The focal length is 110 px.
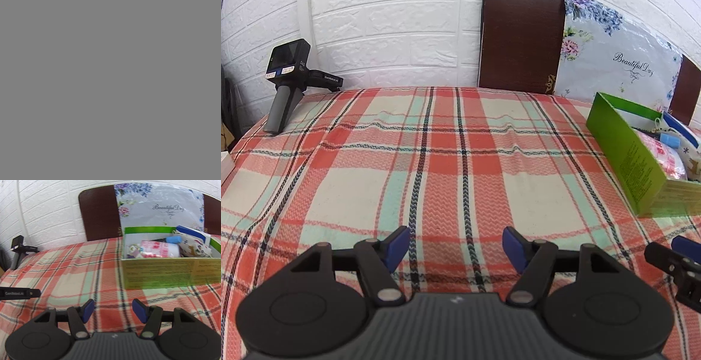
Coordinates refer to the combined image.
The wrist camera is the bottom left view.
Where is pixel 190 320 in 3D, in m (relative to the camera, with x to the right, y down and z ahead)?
(0.059, 0.037, 0.061)

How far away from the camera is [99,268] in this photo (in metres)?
0.287

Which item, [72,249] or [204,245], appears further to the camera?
[72,249]

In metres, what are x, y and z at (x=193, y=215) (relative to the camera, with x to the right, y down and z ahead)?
(0.427, -0.294, 0.406)

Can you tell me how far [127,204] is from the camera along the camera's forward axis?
0.422 metres

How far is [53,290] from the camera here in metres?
0.246

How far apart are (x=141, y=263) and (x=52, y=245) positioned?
555mm

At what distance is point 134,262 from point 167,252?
9.8 centimetres

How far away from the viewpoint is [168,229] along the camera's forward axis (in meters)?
0.316

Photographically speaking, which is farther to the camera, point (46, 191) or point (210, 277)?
point (46, 191)

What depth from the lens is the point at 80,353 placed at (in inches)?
1.57

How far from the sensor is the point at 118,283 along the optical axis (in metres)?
0.229

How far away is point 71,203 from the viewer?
1.452 feet

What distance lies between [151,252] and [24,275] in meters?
0.430

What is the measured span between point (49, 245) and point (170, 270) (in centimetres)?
61.1

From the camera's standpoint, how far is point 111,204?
1.408 ft

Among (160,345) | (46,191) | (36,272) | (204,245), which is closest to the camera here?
(160,345)
